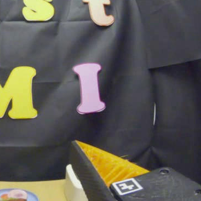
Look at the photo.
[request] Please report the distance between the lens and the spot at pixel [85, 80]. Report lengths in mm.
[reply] 931 mm.
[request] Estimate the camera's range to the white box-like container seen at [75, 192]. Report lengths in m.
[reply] 0.510 m.
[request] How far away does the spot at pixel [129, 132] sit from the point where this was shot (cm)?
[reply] 101.5 cm.
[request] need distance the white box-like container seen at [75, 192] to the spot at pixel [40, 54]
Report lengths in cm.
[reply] 76.3 cm.
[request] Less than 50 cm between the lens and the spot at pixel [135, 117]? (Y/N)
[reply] N.
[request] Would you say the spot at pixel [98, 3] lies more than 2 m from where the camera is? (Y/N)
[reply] N.
